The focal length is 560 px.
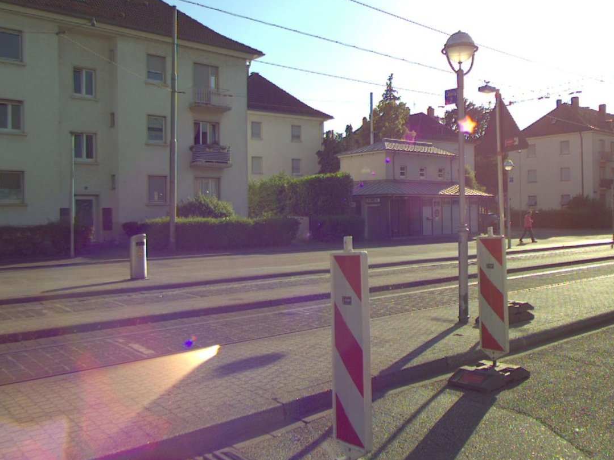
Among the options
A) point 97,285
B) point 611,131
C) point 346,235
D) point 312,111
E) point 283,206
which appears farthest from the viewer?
point 611,131

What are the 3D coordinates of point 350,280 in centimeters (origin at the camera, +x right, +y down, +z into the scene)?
(95, 106, 1235)

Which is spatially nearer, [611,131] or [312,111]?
[312,111]

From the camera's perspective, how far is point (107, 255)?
71.6 ft

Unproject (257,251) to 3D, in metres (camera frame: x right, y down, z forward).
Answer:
(-2.14, 0.86, 24.63)

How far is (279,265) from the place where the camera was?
1703 centimetres

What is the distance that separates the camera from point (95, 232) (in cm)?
2708

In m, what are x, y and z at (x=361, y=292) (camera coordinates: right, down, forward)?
(1.06, 1.17, 11.08)

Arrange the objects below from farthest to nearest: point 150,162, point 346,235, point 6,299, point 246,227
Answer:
1. point 346,235
2. point 150,162
3. point 246,227
4. point 6,299

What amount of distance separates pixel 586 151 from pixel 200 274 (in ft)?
185

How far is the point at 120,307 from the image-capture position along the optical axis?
9388 mm

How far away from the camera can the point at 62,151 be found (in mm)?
25854

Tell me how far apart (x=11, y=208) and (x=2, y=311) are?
16158 mm

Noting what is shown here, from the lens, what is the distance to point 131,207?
2726 centimetres

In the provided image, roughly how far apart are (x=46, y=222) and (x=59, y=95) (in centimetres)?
560

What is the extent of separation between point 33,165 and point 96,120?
3.67m

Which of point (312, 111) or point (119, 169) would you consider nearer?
point (119, 169)

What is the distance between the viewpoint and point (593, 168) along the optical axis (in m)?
59.0

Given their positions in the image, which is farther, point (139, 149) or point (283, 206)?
point (283, 206)

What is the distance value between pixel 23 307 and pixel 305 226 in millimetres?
21953

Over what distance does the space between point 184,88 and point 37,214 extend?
9216mm

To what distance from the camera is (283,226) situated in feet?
89.4

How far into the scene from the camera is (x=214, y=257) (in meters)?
21.2
